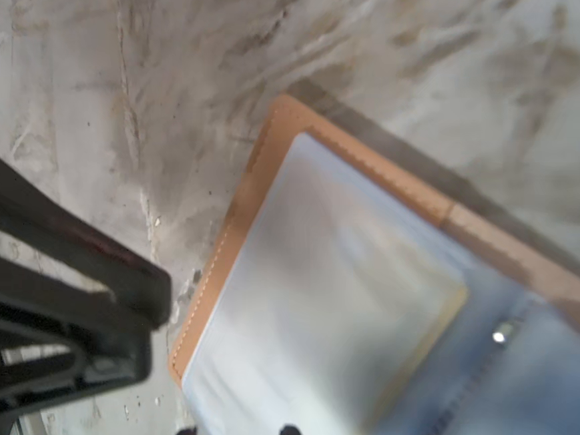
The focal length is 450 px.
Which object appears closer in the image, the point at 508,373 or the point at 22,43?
the point at 508,373

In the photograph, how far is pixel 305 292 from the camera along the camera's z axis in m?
0.121

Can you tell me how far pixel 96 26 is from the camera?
0.730 feet

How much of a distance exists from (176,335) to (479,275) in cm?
11.6

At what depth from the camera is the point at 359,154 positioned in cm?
11.8

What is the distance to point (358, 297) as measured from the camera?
0.366ft

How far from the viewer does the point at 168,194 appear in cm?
17.9

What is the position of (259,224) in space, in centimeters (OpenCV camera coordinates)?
(-1.0, 0.2, 13.3)

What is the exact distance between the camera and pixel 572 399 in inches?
3.44

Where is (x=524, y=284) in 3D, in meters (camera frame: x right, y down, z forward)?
(0.045, 0.012, 0.094)

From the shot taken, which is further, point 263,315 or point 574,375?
point 263,315

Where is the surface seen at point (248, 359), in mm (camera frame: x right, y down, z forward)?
(-13, 39, 134)

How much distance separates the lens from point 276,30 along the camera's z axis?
5.64 inches

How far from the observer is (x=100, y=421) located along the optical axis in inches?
8.23

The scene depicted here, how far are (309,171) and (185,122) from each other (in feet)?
0.237

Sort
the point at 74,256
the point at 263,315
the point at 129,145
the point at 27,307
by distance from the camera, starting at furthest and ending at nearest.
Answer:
the point at 129,145
the point at 263,315
the point at 74,256
the point at 27,307

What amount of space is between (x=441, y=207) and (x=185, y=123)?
0.345 ft

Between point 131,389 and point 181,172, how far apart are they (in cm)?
9.3

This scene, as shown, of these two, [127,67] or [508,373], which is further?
[127,67]

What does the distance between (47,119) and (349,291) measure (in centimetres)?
23.4

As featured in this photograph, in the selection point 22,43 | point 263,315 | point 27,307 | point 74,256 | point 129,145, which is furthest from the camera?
point 22,43

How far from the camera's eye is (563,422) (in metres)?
0.088

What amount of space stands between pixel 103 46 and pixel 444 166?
0.607 ft
